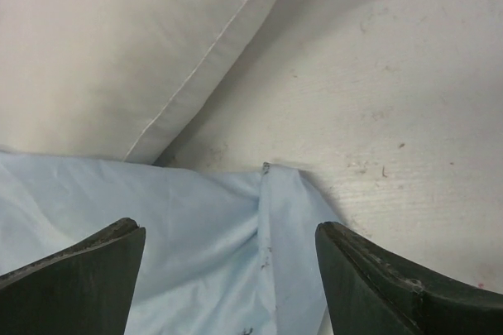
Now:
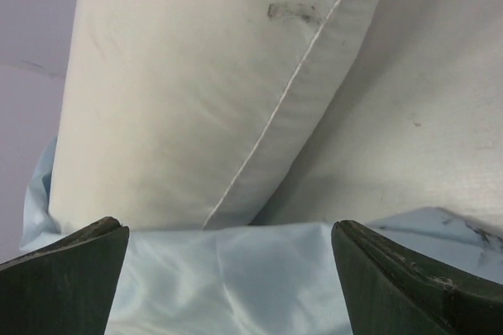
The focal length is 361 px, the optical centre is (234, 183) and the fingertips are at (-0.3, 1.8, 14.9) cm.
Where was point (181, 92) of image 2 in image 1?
[147, 18]
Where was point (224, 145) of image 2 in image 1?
[171, 68]
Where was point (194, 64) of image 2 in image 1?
out of view
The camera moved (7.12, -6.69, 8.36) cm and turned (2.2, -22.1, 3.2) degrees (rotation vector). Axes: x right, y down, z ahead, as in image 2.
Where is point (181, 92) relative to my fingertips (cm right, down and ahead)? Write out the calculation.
In image 1: (147, 18)
Lens distortion: small
Corrected for the turn = (147, 18) rotated by (-2.2, 22.1, -3.2) degrees = (280, 39)
Shift in x = 280 - 181 = 99 px
Pixels from centre = 280 - 234 = 46 px
Depth = (focal length · move right - pixels from centre · move ahead) / shift = (361 · 7.12 - 46 · 8.36) / 99 = (2570.32 - 384.56) / 99 = 2185.76 / 99 = 22.1 cm
Right of the camera = (x - centre x) · depth / focal length = (181 - 234) · 22.1 / 361 = -3.2 cm
Down from the camera = (y - centre y) · depth / focal length = (92 - 183) · 22.1 / 361 = -5.6 cm
Offset = (right, down, depth) - fingertips = (-3.2, -5.6, 22.1) - (-0.3, 1.8, 14.9) = (-2.9, -7.4, 7.2) cm
If I closed now, would that point be between the fingertips? no
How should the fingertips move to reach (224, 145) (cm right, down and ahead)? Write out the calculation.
In image 1: (171, 68)
Lens distortion: small
Corrected for the turn = (171, 68) rotated by (-2.2, 22.1, -3.2) degrees = (306, 82)
Shift in x = 306 - 224 = 82 px
Pixels from centre = 306 - 234 = 72 px
Depth = (focal length · move right - pixels from centre · move ahead) / shift = (361 · 7.12 - 72 · 8.36) / 82 = (2570.32 - 601.92) / 82 = 1968.4 / 82 = 24.0 cm
Right of the camera = (x - centre x) · depth / focal length = (224 - 234) · 24.0 / 361 = -0.7 cm
Down from the camera = (y - centre y) · depth / focal length = (145 - 183) · 24.0 / 361 = -2.5 cm
Offset = (right, down, depth) - fingertips = (-0.7, -2.5, 24.0) - (-0.3, 1.8, 14.9) = (-0.4, -4.3, 9.1) cm
If I closed now, would that point be between the fingertips? no
